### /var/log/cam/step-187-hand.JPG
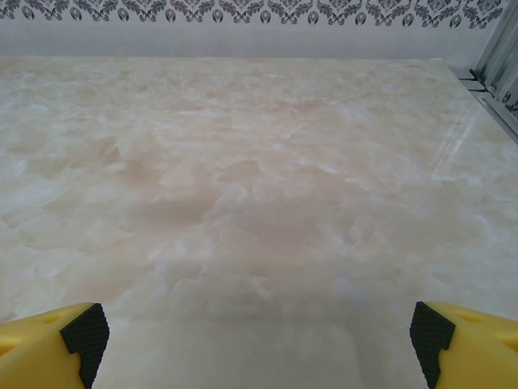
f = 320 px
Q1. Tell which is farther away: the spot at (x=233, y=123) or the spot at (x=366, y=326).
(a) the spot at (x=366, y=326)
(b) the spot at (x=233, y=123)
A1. b

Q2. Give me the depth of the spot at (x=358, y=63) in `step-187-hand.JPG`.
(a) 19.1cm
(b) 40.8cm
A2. b

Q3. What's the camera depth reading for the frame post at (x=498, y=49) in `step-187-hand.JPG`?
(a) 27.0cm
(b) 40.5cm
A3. b

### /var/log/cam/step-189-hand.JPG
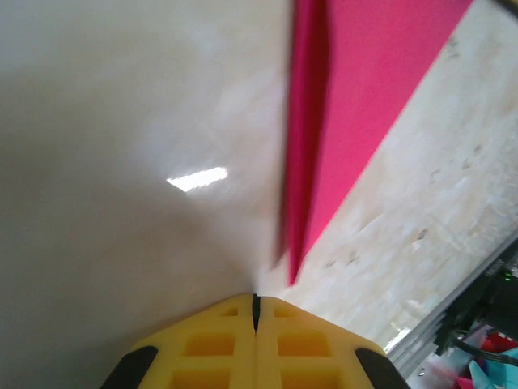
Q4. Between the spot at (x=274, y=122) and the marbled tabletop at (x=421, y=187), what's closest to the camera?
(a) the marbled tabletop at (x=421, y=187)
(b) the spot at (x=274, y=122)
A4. b

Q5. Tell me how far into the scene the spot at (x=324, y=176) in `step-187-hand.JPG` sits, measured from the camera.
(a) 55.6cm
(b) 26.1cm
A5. b

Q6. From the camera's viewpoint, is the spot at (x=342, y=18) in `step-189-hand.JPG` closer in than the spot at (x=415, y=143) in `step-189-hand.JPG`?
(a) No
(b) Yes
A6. b

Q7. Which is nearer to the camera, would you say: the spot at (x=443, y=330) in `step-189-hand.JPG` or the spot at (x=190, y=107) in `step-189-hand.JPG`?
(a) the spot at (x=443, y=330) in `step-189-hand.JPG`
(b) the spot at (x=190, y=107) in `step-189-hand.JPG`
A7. b

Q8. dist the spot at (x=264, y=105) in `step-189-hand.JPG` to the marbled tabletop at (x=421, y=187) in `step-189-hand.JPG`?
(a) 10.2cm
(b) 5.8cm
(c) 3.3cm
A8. a

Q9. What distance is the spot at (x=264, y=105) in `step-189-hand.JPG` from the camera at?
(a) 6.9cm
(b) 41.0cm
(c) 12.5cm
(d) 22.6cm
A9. a

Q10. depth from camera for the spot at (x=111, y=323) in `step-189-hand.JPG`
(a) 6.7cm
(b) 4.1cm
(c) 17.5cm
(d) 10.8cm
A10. a

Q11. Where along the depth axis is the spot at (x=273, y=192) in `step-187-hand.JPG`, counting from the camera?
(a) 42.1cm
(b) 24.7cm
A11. b

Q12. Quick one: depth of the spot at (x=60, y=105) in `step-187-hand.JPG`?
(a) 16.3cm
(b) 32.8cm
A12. b

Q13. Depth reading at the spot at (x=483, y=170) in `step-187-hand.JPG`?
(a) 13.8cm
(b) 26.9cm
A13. b

